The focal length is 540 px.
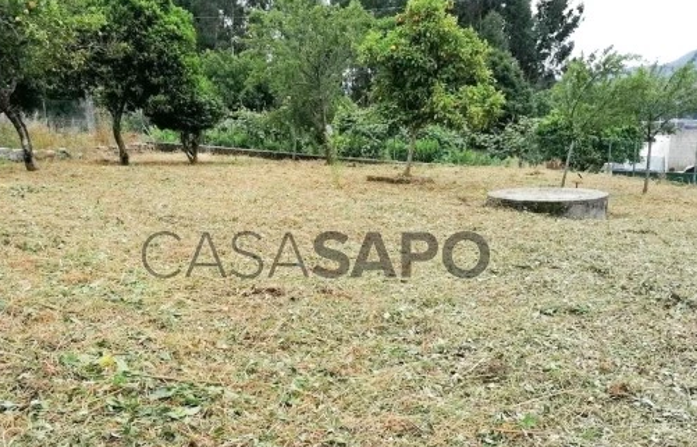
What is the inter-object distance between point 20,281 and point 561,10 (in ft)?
102

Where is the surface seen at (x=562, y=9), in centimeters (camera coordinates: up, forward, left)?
(1090, 2918, -1089)

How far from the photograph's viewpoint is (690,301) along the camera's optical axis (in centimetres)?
367

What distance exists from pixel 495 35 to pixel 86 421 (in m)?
24.6

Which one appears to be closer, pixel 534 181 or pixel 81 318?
pixel 81 318

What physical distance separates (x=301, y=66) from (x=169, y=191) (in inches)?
189

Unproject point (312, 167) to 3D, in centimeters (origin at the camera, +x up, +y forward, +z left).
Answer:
(124, 1225, 83)

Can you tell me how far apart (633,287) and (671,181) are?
11.2 meters

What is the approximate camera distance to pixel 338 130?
50.4 ft

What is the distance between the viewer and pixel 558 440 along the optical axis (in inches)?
83.4

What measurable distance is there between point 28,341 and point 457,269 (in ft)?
10.1

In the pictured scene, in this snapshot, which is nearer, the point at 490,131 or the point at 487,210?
the point at 487,210

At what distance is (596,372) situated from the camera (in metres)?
2.68

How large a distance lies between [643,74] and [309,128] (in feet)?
22.9

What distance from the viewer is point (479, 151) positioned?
1640cm

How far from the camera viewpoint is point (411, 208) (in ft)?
23.0

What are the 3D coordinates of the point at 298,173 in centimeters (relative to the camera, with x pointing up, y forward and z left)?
(99, 1086, 102)

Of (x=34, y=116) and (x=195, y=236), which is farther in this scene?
(x=34, y=116)

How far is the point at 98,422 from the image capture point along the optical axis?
6.69ft

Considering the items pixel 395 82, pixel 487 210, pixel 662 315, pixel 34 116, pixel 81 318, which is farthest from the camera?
pixel 34 116

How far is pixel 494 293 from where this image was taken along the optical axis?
3.84 m

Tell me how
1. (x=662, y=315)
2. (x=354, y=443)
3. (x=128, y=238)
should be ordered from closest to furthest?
(x=354, y=443)
(x=662, y=315)
(x=128, y=238)

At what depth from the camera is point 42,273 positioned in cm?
353
